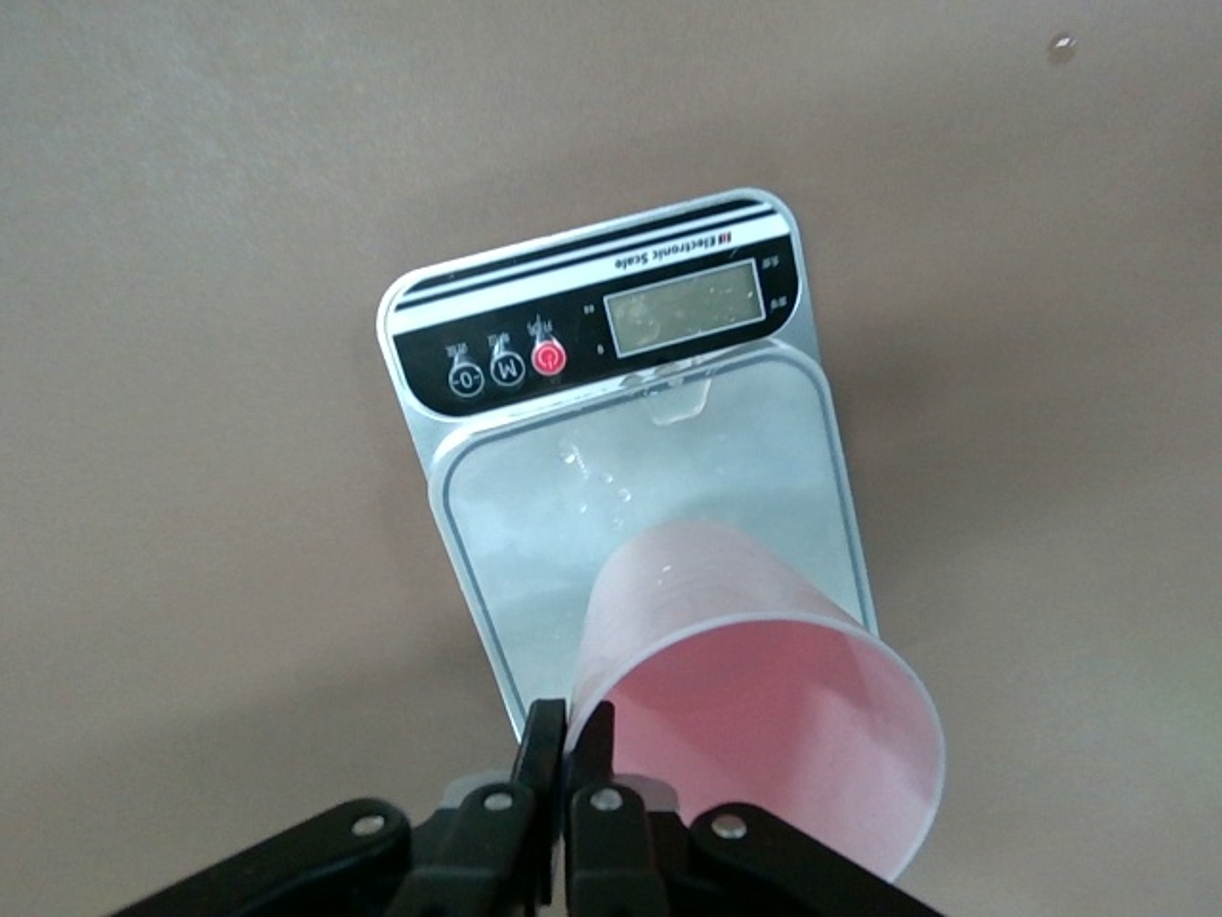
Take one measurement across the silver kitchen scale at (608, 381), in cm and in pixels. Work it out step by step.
Real size ≈ 14.2 cm
Edges: (434, 511), (829, 398)
Size in the image = √((829 - 434)² + (511 - 398)²) = 411 px
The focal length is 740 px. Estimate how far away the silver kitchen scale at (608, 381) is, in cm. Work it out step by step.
Depth = focal length × real size / size in the image = 740 × 14.2 / 411 = 25.6 cm
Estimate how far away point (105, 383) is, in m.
0.26
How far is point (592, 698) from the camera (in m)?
0.14
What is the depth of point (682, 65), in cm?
25.5
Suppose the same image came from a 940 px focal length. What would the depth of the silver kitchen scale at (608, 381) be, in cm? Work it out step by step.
Depth = focal length × real size / size in the image = 940 × 14.2 / 411 = 32.5 cm
